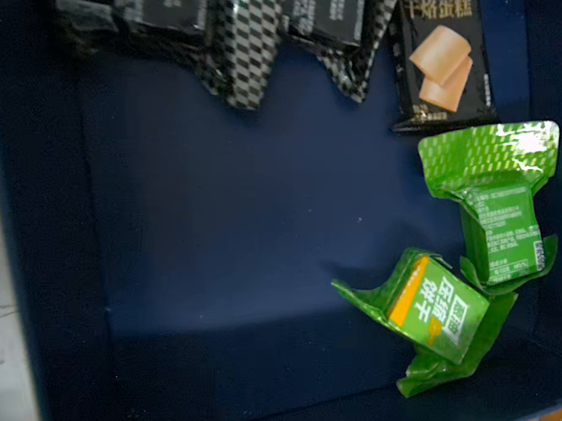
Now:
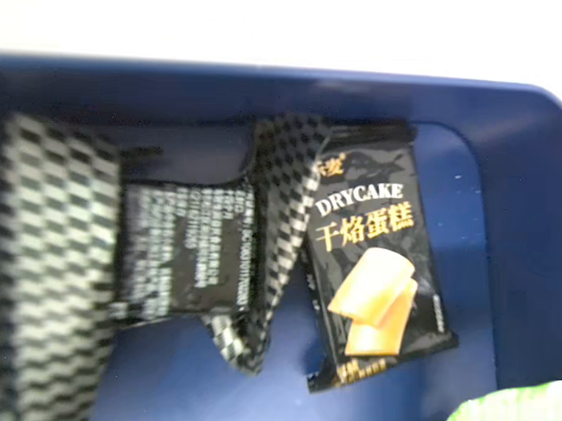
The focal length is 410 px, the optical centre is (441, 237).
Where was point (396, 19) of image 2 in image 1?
out of view
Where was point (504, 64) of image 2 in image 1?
out of view
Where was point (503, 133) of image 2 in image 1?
out of view
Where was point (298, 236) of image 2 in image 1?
out of view
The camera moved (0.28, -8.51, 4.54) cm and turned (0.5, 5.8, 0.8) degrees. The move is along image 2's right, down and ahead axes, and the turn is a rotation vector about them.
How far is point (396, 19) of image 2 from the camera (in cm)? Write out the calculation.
In image 1: out of view, so can't triangulate
Depth by eye ≈ 14.4 cm
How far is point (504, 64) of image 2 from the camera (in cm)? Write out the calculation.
In image 1: out of view, so can't triangulate
Depth by eye ≈ 16.8 cm
